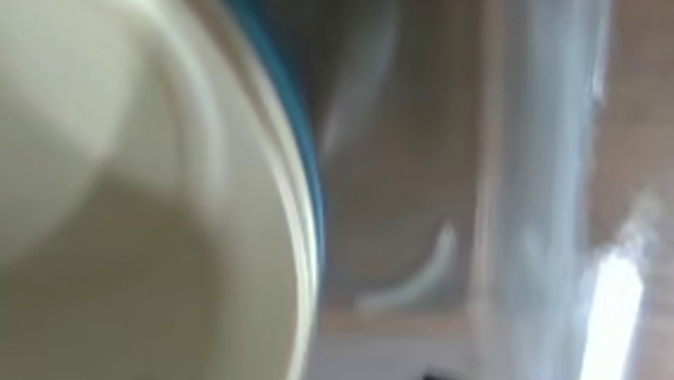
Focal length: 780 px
how much farther is the spot at pixel (646, 185) compared to the spot at pixel (175, 103) roughly 3.2 cm
how much farther is the spot at pixel (407, 378) compared to the spot at pixel (63, 123) roughly 6.7 cm
how much farther is the spot at pixel (519, 319) compared to the spot at pixel (142, 10) roughly 7.2 cm
Is the spot at pixel (139, 32) at less than 8.9 cm from the camera? True or false? false
